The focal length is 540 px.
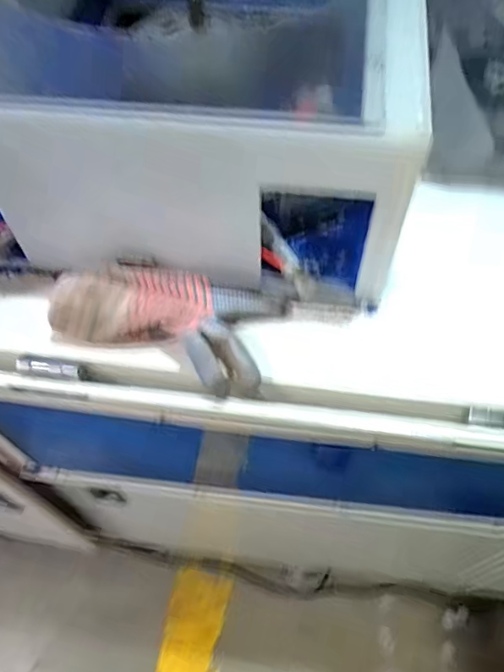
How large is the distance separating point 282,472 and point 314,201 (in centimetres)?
92.3

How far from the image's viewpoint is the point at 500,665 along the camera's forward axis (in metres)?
1.189

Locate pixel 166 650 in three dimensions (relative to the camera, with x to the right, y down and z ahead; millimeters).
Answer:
(-189, 691, 1182)

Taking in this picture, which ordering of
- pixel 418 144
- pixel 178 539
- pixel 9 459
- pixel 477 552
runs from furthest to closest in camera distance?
pixel 178 539
pixel 477 552
pixel 9 459
pixel 418 144

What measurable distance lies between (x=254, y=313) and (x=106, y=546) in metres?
0.986

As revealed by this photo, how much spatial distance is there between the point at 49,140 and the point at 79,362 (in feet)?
0.860

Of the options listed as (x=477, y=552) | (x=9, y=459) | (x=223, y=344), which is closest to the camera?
(x=223, y=344)

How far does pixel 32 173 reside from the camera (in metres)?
0.584

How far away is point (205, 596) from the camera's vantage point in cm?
126.4

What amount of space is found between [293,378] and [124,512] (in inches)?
36.02

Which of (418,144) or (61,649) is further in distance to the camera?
(61,649)

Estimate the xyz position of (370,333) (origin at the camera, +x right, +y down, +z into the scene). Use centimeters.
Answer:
(11.1, -0.3, 50.0)

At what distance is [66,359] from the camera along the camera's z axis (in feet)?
1.616

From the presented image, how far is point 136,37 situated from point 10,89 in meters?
0.160

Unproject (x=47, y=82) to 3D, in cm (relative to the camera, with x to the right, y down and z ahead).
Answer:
(-21.4, -26.5, 56.3)

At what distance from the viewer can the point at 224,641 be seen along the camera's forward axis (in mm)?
1259

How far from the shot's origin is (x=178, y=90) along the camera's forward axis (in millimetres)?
594

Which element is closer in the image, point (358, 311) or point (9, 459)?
point (358, 311)

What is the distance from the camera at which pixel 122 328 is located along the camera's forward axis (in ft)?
1.535

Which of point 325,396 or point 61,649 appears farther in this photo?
point 61,649

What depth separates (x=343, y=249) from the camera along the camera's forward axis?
21.36 inches

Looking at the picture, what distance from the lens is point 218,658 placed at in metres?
1.198

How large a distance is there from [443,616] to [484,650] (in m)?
0.118
